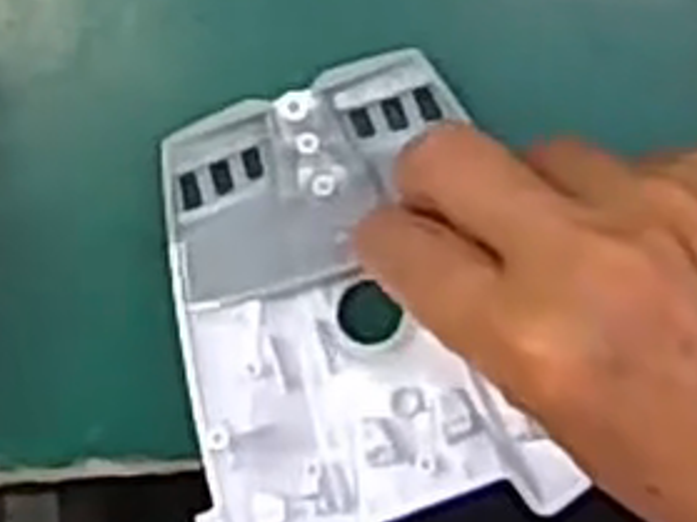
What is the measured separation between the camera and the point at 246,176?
16.89 inches

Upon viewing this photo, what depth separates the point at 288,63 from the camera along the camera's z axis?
1.436 feet

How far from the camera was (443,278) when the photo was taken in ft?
1.215

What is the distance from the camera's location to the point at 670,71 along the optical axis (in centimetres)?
43.4

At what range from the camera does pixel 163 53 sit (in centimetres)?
43.6

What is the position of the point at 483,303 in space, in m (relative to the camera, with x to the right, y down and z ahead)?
(0.027, 0.008, 0.358)

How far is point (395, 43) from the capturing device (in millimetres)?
436

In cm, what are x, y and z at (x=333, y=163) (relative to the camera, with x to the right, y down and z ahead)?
(-0.4, -2.3, 42.8)

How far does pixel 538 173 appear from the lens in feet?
1.219

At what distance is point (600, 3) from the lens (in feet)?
1.425

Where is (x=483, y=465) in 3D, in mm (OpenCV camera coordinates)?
(31, 47, 424)

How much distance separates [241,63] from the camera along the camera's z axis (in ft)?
1.435
